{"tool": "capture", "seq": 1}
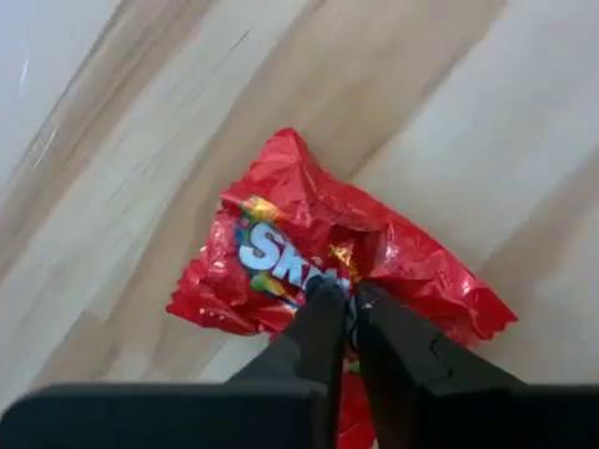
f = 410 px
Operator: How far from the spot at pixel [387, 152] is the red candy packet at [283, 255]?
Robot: roughly 4.2 centimetres
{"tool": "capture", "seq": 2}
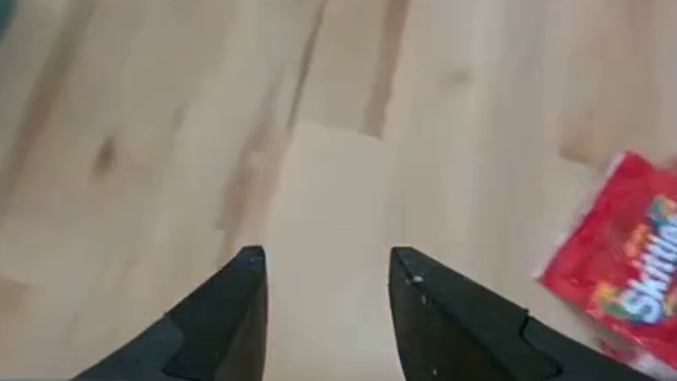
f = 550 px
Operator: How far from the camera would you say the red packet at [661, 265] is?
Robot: roughly 25.6 centimetres
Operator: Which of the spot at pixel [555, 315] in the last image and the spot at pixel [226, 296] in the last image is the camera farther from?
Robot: the spot at pixel [555, 315] in the last image
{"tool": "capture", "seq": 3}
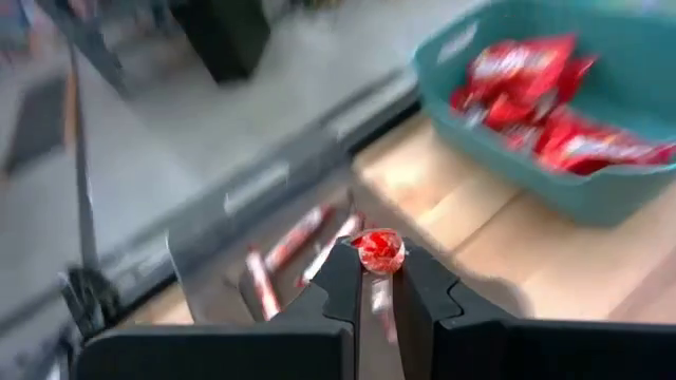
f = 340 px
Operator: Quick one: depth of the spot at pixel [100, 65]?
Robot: roughly 254.6 centimetres
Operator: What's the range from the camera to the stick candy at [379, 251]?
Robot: roughly 9.3 centimetres
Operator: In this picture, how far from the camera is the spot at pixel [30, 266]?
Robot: roughly 162.3 centimetres
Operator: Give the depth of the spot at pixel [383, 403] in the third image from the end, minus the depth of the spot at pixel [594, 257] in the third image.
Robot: -15.4 centimetres
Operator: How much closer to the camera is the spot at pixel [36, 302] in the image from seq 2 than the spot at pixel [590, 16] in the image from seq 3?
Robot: 4.7 centimetres
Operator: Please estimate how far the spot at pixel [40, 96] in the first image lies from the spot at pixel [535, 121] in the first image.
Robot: roughly 14.6 centimetres
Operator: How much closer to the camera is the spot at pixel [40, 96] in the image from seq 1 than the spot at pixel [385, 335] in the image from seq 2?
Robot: 11.9 centimetres
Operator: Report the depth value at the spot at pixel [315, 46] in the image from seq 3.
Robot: roughly 230.6 centimetres
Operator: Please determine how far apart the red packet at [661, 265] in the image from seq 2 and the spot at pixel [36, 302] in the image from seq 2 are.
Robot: roughly 27.7 centimetres
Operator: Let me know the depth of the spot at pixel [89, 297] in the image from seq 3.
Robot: roughly 28.7 centimetres
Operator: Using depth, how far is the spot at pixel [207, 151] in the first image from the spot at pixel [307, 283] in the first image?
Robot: roughly 5.0 centimetres
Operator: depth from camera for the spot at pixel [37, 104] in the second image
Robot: roughly 25.5 centimetres
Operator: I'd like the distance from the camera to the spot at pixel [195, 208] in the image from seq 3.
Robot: roughly 24.6 centimetres
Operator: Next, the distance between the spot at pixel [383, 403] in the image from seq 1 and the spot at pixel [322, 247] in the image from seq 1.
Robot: roughly 4.5 centimetres
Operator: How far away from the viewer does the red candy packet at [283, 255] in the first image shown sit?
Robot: roughly 11.2 centimetres
